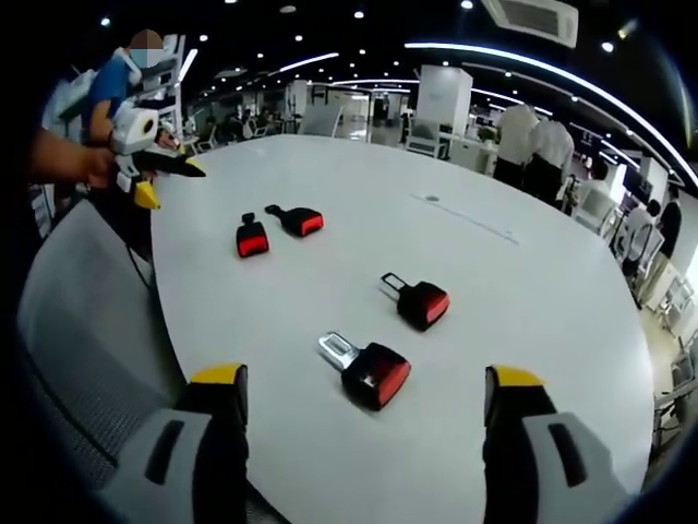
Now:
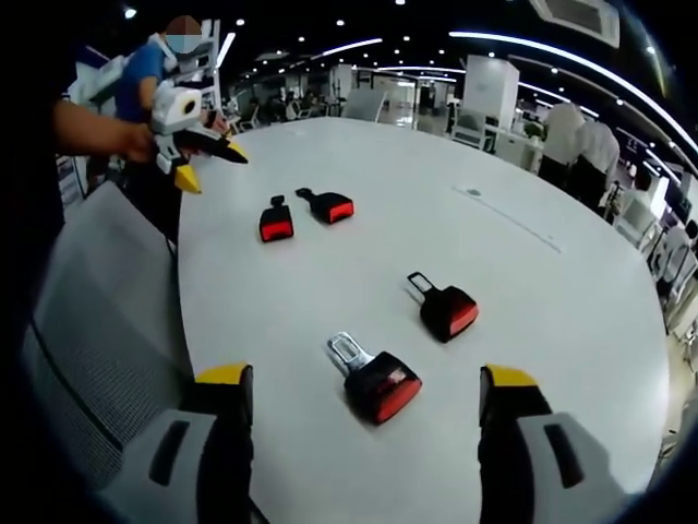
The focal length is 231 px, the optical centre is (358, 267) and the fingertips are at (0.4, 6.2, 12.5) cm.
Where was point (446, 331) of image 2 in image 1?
[423, 320]
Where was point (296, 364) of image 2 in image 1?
[290, 364]
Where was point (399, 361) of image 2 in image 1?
[388, 349]
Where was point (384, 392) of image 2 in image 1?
[379, 379]
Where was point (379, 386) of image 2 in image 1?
[373, 375]
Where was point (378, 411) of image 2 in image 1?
[377, 397]
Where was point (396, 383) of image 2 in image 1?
[388, 370]
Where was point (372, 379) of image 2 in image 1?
[366, 369]
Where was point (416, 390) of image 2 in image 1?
[406, 373]
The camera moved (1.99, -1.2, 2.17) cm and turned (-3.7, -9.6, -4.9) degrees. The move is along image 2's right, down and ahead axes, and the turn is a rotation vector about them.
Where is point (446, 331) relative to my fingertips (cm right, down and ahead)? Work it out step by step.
Same point in image 1: (423, 320)
Lens distortion: too large to triangulate
Estimated depth ≈ 20.0 cm
Right of the camera ≈ 8.3 cm
Down from the camera ≈ 6.0 cm
Offset = (right, down, depth) - fingertips = (8.3, 6.0, 20.0) - (0.4, 6.2, 12.5) = (7.9, -0.2, 7.5) cm
Between the fingers? no
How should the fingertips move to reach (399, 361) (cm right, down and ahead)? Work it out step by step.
Same point in image 1: (388, 349)
Lens distortion: too large to triangulate
Estimated depth ≈ 17.2 cm
Right of the camera ≈ 3.3 cm
Down from the camera ≈ 7.6 cm
Offset = (right, down, depth) - fingertips = (3.3, 7.6, 17.2) - (0.4, 6.2, 12.5) = (2.9, 1.4, 4.7) cm
Between the fingers? no
